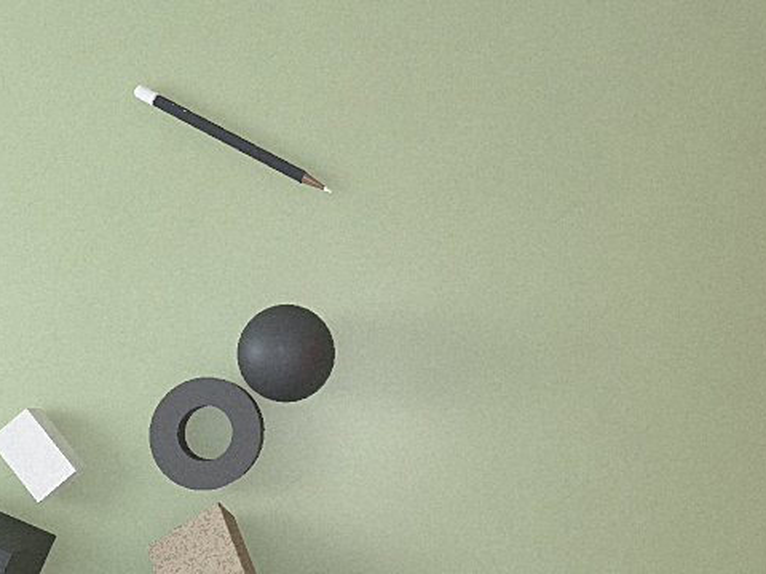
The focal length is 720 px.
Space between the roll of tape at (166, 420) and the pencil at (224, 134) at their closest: 13.3 cm
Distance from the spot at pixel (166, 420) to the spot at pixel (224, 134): 18.2 cm
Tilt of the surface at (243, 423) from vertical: 90 deg
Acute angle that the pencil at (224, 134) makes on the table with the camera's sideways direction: 28 deg
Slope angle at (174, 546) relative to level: 35 deg
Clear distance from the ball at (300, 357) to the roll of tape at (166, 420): 0.7 cm
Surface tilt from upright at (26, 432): 90 deg
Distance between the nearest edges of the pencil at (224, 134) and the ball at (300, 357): 8.2 cm
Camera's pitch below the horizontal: 80 deg
